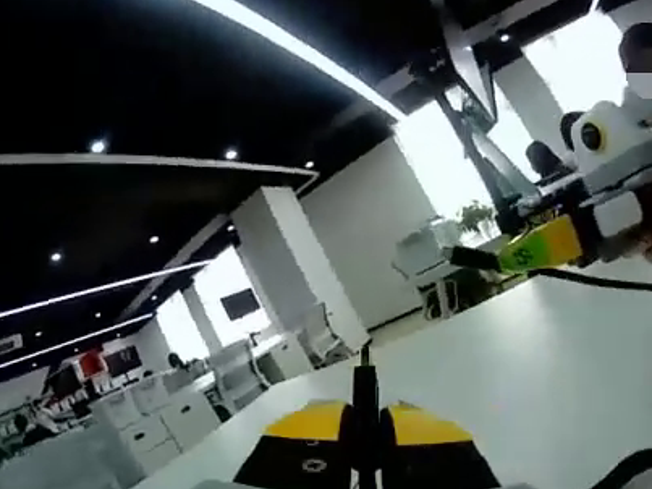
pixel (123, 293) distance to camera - 5.6 m.
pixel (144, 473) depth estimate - 1.5 m.
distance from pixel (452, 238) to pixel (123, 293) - 5.8 m.
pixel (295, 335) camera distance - 3.1 m.
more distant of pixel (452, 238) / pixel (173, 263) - Pixel (173, 263).
